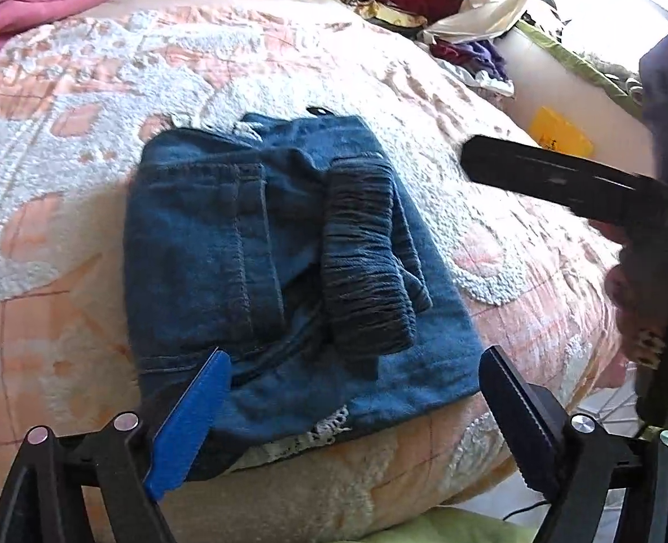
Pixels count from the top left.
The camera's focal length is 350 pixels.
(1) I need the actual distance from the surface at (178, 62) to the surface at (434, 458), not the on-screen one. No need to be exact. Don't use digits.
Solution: forty-five centimetres
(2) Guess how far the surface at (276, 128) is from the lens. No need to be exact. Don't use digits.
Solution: twenty-three centimetres
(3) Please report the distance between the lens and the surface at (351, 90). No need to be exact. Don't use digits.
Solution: thirty-nine centimetres
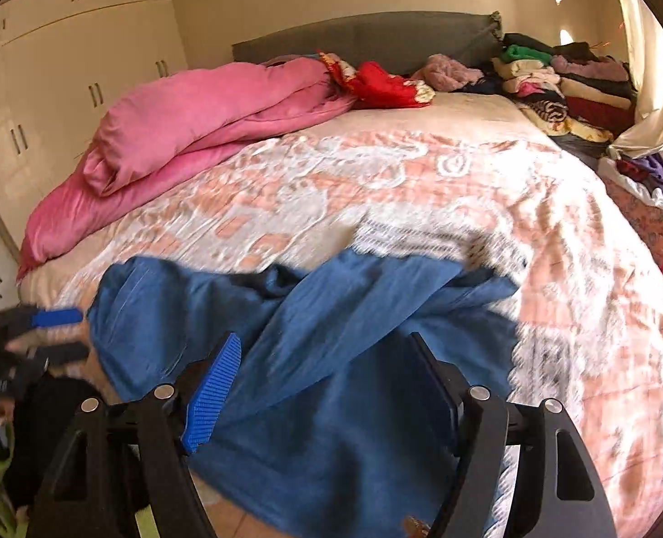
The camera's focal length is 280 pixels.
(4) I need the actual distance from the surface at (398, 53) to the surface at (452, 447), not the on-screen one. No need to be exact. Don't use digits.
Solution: two hundred twelve centimetres
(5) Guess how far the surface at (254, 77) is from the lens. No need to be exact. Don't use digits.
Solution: sixty-seven centimetres
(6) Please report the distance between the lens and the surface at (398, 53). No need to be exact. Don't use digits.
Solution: one hundred forty-six centimetres
